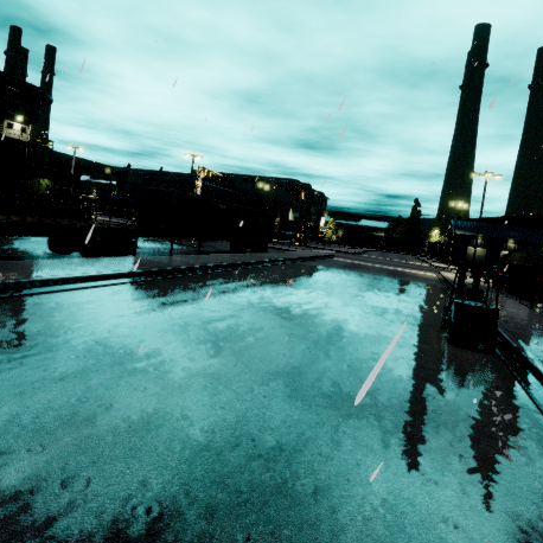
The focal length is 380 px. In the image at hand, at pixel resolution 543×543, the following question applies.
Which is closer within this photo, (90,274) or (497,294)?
(497,294)

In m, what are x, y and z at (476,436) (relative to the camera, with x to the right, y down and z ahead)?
(2.75, 2.21, 5.43)

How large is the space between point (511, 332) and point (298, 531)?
442 inches

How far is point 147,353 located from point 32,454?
9.52ft

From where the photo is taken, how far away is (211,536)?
3.11 metres

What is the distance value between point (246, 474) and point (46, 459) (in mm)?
1864

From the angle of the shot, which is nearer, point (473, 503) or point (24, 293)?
point (473, 503)

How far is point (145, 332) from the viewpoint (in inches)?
300

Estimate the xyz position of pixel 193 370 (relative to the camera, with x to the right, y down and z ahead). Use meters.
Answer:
(-1.25, 1.55, 6.16)

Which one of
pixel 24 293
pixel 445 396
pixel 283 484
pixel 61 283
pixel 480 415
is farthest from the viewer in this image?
pixel 61 283

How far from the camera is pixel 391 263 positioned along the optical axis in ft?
159

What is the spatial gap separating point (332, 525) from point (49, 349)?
195 inches

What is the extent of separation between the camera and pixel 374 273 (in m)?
30.0

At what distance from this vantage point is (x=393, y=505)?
3797mm

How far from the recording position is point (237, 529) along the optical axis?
10.6 feet

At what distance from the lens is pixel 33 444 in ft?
12.5

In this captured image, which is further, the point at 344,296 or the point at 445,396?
the point at 344,296

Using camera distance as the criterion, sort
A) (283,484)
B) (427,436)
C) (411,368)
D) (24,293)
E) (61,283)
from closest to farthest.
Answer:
(283,484) < (427,436) < (411,368) < (24,293) < (61,283)

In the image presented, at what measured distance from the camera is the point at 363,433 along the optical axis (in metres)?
5.05

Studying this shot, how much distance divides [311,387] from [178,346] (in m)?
2.55

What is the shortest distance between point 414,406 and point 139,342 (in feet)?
15.7

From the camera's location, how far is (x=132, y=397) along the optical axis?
197 inches

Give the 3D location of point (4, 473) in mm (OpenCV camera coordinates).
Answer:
(-2309, 1728, 3379)
